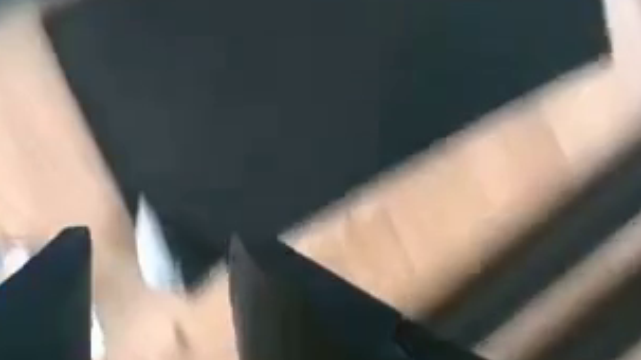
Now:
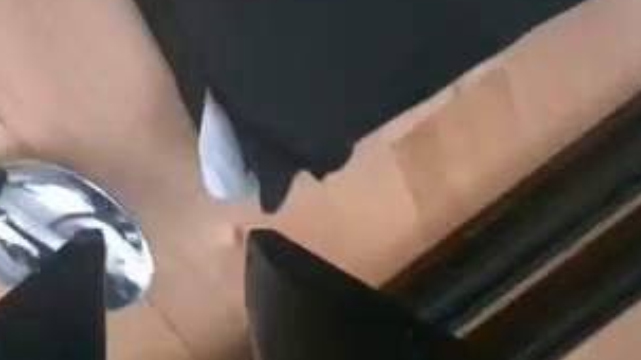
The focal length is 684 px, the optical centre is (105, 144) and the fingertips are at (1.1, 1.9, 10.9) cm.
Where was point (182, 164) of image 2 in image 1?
[129, 268]
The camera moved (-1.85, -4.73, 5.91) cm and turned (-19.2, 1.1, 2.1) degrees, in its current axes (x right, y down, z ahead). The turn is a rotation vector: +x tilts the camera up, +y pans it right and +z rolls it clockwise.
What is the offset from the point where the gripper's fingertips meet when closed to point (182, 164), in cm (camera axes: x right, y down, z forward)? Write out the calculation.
Match in image 1: (129, 268)
Lens distortion: small
Corrected for the turn = (129, 268) rotated by (19.2, -1.1, -2.1) degrees = (116, 36)
Disparity in y = 36 − 164 = -128 px
Pixels from centre = 36 − 144 = -108 px
Depth = (focal length × move down − pixels from centre × move ahead) ÷ disparity = (684 × (-4.73) − (-108) × 5.91) ÷ (-128) = (-3235.32 − (-638.28)) ÷ (-128) = -2597.04 ÷ (-128) = 20.3 cm
Right of the camera = (x − centre x) × depth ÷ focal length = (182 − 105) × 20.3 ÷ 684 = 2.3 cm
Down from the camera = (y − centre y) × depth ÷ focal length = (164 − 144) × 20.3 ÷ 684 = 0.6 cm
Offset = (right, down, depth) − fingertips = (2.3, 0.6, 20.3) − (1.1, 1.9, 10.9) = (1.2, -1.3, 9.4) cm
If I closed now, would that point be between the fingertips? no
